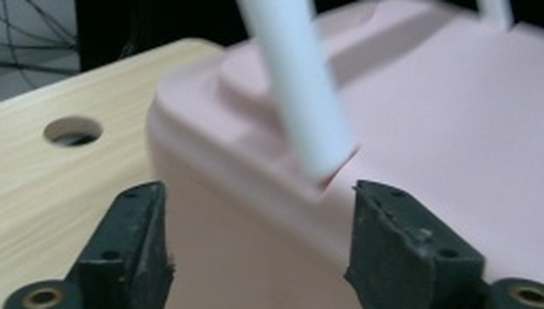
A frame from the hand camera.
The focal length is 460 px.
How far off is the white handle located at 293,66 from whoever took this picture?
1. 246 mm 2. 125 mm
2
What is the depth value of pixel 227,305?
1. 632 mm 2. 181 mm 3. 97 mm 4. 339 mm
2
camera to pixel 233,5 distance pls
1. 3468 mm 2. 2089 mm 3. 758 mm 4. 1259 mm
4
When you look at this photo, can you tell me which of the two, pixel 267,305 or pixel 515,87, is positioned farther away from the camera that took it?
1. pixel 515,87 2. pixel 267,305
1
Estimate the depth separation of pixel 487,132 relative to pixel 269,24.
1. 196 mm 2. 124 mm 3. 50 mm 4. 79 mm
3
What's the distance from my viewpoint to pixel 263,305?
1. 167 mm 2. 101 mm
1
